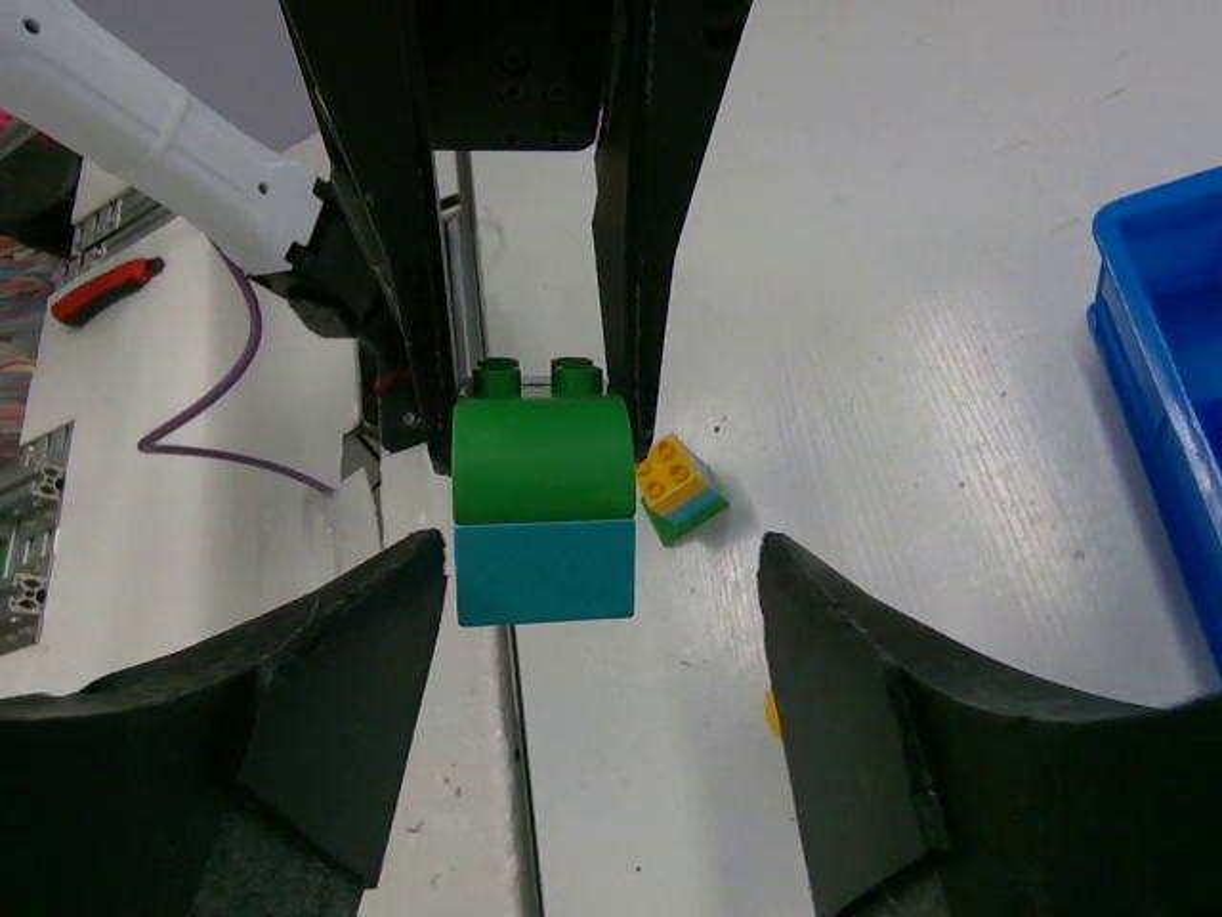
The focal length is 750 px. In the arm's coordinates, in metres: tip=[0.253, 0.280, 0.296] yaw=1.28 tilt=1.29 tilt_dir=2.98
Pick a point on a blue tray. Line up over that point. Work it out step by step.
Blue tray: pixel (1156, 390)
Going straight down, the gripper lands at: (599, 547)
Gap right in the image: about 0.145 m
Gap up in the image: about 0.097 m
Image right, in the arm's axes = (cos(yaw), sin(yaw)) = (cos(1.28), sin(1.28)) = (0.287, 0.958)
Image up, in the arm's axes = (-sin(yaw), cos(yaw)) = (-0.958, 0.287)
Move = gap right * image right + gap up * image up = 0.145 * (0.287, 0.958) + 0.097 * (-0.958, 0.287) = (-0.051, 0.167) m
Target = tip + move = (0.253, 0.280) + (-0.051, 0.167) = (0.202, 0.447) m
Length of the move = sqrt((-0.051)^2 + 0.167^2) = 0.175 m
Lined up to begin with (within 0.02 m)? 0.175 >= 0.02, so no
